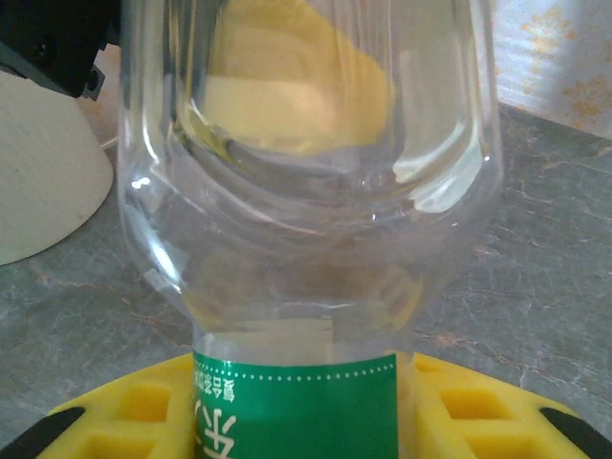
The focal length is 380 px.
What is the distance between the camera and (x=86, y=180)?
45.8 centimetres

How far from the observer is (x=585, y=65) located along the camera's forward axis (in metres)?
0.426

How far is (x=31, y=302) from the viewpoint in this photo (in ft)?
1.294

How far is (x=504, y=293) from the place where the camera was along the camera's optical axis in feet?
1.082

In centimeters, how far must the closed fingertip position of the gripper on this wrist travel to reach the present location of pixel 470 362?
24.9

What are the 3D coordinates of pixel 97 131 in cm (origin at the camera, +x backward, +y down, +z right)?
(-63.1, -16.1, -36.2)

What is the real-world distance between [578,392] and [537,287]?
0.089 metres

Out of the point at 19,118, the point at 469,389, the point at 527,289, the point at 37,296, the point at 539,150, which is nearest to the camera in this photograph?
the point at 469,389

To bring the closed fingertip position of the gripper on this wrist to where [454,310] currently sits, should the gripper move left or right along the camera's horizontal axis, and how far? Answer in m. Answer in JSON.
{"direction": "right", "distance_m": 0.126}

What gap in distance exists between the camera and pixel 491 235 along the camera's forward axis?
372 millimetres

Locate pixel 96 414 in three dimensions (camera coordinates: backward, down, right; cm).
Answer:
(-6.1, 3.1, -3.5)

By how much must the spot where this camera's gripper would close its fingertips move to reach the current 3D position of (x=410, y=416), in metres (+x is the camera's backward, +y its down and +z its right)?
(0.030, -0.003, 0.017)

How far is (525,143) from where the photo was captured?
1.495 ft

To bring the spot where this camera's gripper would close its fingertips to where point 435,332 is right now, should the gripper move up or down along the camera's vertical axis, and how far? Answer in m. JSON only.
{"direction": "down", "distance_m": 0.054}

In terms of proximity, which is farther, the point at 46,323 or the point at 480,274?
the point at 46,323

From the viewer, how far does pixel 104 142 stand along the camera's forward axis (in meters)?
0.640

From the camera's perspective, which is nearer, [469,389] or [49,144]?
[469,389]

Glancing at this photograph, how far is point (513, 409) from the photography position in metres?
0.063

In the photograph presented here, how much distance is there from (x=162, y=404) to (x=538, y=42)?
54.9 cm

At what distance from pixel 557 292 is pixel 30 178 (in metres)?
0.531

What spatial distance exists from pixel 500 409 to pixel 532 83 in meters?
0.533

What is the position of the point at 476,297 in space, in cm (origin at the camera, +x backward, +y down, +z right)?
(-33.0, 6.4, 14.8)

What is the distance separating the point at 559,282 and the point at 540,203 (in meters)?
0.099

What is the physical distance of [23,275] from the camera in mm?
423

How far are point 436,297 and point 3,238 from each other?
0.467 meters

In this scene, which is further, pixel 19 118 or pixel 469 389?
pixel 19 118

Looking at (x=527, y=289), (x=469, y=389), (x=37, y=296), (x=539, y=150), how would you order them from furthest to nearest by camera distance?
(x=539, y=150)
(x=37, y=296)
(x=527, y=289)
(x=469, y=389)
